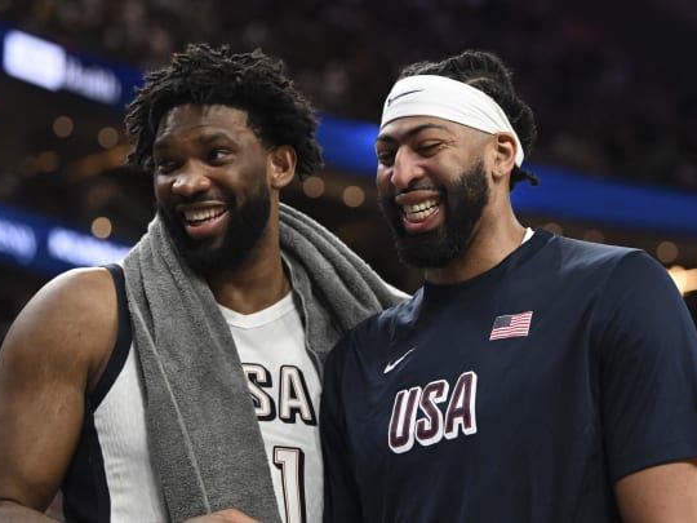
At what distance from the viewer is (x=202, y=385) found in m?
5.85

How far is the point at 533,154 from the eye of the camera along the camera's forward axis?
4060 centimetres

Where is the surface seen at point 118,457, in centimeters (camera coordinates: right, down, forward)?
(-52, 44, 571)

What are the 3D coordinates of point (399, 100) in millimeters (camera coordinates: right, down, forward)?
(125, -394, 6156)

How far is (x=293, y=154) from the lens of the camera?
664 cm

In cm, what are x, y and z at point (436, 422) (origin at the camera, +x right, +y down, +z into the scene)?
(20, 36, 563)

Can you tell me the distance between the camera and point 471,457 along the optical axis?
5442 mm

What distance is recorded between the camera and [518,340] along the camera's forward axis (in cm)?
564

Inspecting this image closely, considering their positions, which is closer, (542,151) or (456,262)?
(456,262)

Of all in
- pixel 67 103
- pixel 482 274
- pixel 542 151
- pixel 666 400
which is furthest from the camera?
pixel 542 151

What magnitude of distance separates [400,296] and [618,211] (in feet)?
115

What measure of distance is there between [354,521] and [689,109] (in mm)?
45798

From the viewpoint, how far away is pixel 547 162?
135 feet

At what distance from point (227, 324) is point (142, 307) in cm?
33

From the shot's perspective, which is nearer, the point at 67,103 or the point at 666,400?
the point at 666,400

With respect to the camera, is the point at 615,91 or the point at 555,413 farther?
the point at 615,91

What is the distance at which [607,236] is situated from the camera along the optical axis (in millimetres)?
44505

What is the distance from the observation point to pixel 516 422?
17.7 ft

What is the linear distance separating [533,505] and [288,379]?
3.78 feet

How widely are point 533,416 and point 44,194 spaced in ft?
89.7

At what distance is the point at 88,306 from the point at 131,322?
6.2 inches

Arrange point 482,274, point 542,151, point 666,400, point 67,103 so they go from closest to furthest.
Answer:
1. point 666,400
2. point 482,274
3. point 67,103
4. point 542,151

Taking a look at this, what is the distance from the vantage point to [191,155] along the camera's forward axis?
6160 millimetres
